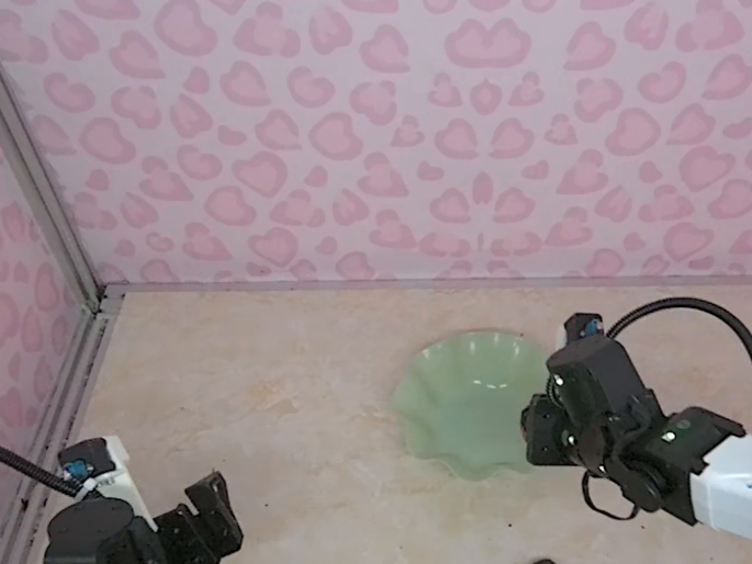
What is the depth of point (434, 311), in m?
1.211
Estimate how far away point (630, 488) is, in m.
0.640
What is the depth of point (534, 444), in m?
0.781
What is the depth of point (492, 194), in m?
1.149
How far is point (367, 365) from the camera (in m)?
1.141
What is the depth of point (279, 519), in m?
0.994
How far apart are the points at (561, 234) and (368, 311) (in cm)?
30.5
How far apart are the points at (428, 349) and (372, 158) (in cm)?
26.8
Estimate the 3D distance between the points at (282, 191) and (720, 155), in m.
0.598
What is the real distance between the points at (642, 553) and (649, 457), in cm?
37.3
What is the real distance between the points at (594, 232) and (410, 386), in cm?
37.5
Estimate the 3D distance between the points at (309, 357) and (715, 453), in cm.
68.2
